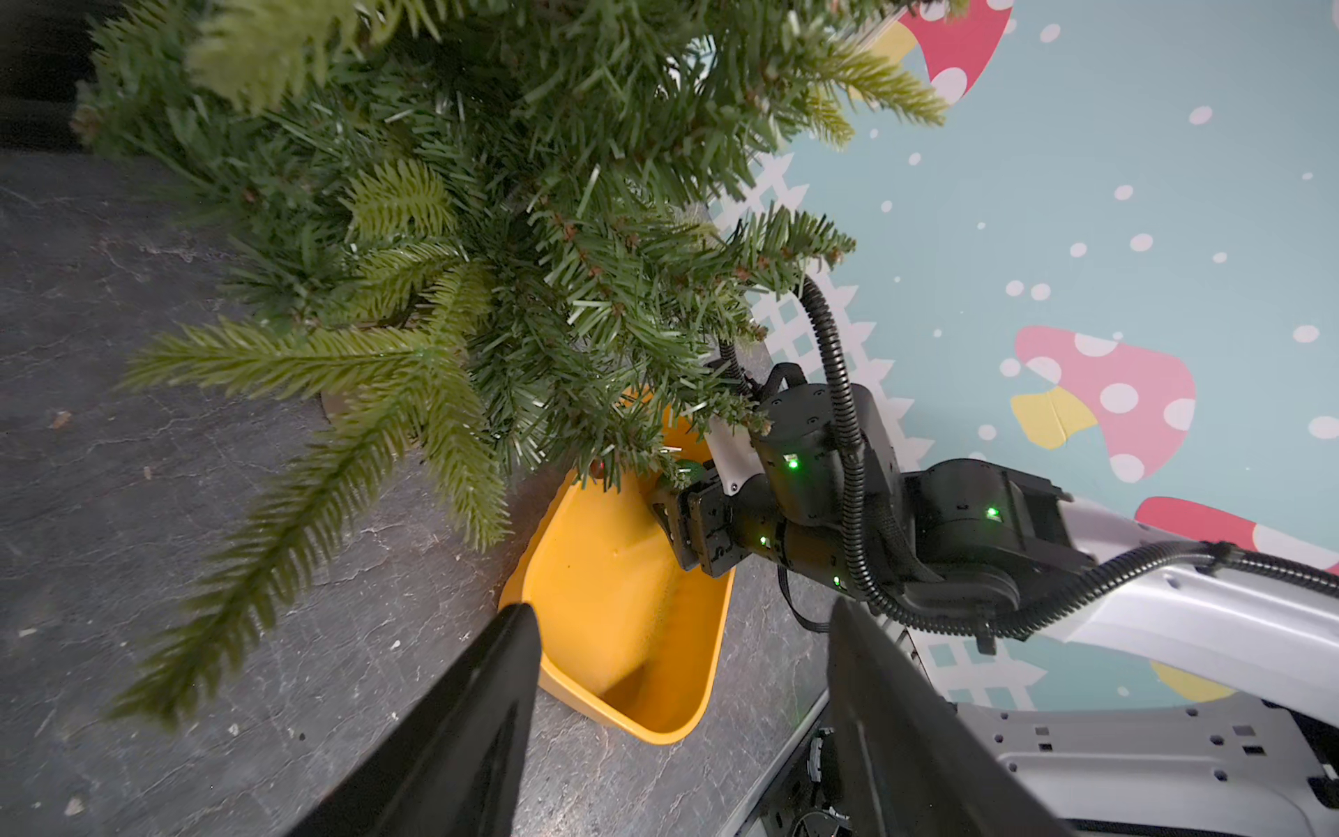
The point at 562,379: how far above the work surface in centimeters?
20.7 centimeters
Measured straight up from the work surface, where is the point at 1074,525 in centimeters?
30.2 centimeters
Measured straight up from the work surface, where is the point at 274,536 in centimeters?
18.3 centimeters
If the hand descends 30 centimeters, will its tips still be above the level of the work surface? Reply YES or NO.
NO
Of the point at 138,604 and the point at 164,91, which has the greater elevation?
the point at 164,91
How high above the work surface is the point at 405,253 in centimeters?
17.1 centimeters
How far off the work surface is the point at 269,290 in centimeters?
19.3 centimeters
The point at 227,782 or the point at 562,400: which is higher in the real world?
the point at 562,400
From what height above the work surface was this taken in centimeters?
33.3 centimeters
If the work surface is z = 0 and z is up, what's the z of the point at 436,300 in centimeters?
17.9 centimeters
